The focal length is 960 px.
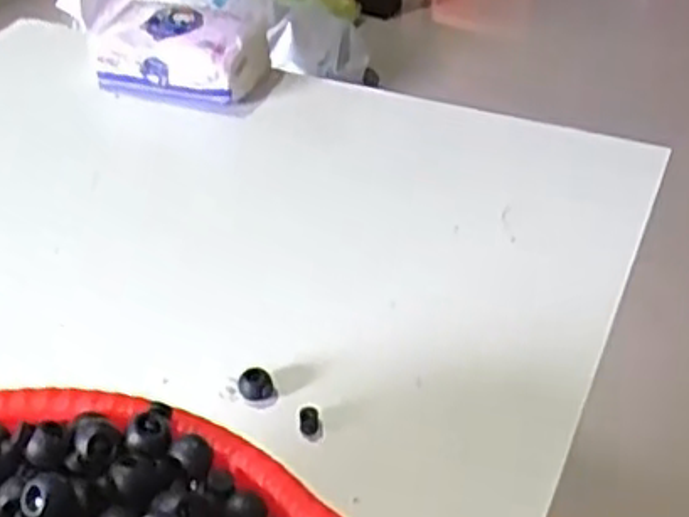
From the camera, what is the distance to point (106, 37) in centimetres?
65.2

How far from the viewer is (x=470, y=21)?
234.2cm

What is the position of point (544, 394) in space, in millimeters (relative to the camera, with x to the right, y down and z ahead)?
(94, 64, 463)

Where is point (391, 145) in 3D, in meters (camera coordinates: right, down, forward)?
(0.032, -0.076, 0.648)

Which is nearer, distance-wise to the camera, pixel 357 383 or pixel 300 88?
pixel 357 383

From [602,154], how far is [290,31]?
0.898m

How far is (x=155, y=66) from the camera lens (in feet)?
2.112

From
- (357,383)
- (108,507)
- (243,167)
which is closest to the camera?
(108,507)

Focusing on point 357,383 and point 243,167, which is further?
point 243,167

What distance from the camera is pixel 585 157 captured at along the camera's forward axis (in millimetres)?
635

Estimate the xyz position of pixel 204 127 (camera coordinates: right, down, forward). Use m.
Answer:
(-0.098, -0.092, 0.669)

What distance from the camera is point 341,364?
0.461 meters

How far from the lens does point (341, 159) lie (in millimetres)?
665

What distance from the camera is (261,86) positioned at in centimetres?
68.2

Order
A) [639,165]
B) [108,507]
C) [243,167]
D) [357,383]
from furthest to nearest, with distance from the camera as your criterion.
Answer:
[243,167]
[639,165]
[357,383]
[108,507]

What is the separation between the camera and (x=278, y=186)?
70.7 cm

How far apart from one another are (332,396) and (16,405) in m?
0.159

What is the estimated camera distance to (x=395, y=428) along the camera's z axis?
1.440ft

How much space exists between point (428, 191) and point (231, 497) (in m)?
0.408

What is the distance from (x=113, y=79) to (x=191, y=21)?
6.9 centimetres

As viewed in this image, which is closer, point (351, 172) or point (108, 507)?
point (108, 507)

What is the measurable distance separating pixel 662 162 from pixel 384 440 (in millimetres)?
287

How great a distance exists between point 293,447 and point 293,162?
29.3 centimetres
